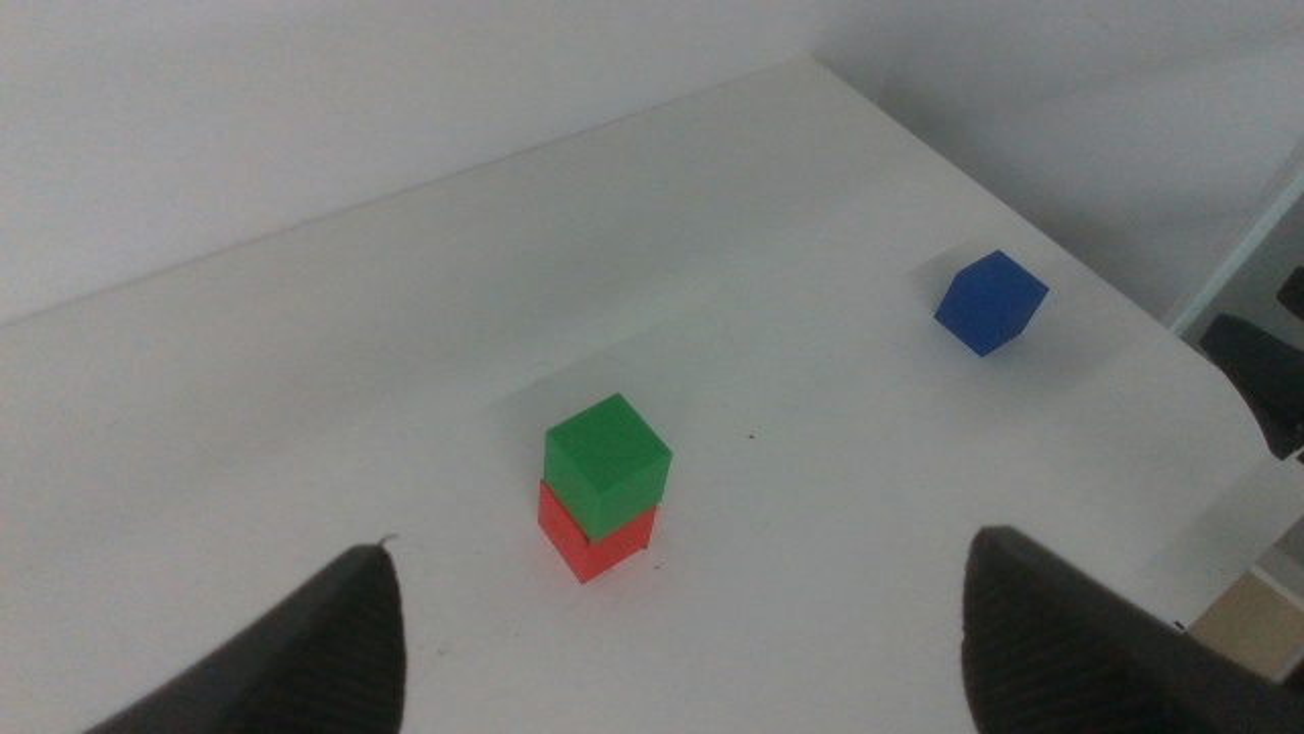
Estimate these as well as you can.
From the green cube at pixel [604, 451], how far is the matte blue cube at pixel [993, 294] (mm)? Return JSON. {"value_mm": 345}
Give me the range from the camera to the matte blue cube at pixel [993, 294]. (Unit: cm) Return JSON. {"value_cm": 67.5}
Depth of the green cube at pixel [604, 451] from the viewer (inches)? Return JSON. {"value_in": 19.2}
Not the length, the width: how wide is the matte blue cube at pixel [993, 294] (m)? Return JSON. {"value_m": 0.065}
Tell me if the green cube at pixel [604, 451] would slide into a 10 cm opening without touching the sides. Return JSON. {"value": true}
